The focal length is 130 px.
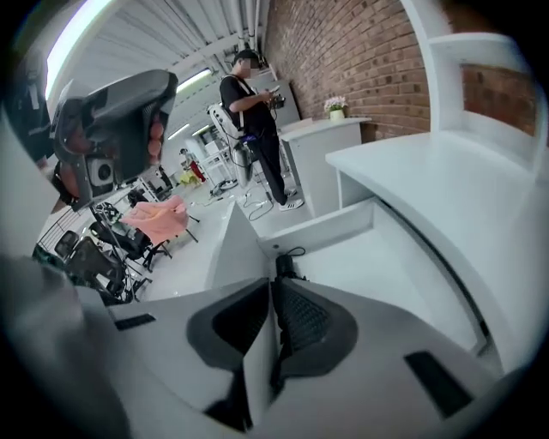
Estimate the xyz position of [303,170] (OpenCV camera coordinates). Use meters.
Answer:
(0.186, -0.301, 0.810)

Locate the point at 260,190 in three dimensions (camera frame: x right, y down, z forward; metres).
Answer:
(-0.227, -0.397, 1.995)

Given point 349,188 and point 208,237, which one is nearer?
point 349,188

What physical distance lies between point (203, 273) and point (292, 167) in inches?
63.18

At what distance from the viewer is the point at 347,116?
833mm

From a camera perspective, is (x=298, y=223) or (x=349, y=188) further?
(x=298, y=223)

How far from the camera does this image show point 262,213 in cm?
153.8

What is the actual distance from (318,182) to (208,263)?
1331mm

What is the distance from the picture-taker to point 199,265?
1269 millimetres

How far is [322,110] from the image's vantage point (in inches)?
45.44

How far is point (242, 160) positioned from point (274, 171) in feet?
1.002

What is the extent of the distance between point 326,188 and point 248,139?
0.699 m

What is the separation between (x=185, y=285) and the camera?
1106mm

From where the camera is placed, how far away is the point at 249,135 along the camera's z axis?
0.902 meters

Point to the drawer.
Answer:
[377, 258]

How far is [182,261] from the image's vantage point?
141.0 centimetres

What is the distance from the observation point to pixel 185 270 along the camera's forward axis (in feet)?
4.171

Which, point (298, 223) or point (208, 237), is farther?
point (208, 237)
